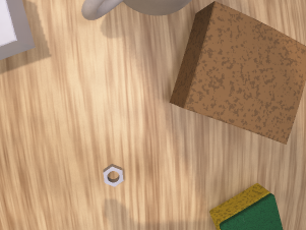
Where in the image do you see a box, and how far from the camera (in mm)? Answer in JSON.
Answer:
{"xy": [242, 72], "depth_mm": 202}

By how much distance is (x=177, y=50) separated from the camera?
0.783 ft

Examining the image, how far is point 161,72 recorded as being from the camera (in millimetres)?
239

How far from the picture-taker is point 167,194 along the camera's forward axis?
255mm

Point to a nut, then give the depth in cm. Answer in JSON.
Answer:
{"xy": [117, 179], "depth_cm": 24.0}

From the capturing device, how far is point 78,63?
0.226m

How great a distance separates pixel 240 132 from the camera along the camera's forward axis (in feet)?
0.847

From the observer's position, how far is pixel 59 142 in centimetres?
23.2

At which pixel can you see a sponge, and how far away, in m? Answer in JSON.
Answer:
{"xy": [253, 226], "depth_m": 0.238}

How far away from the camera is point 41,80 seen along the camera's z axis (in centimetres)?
22.3

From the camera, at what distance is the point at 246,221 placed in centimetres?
23.5
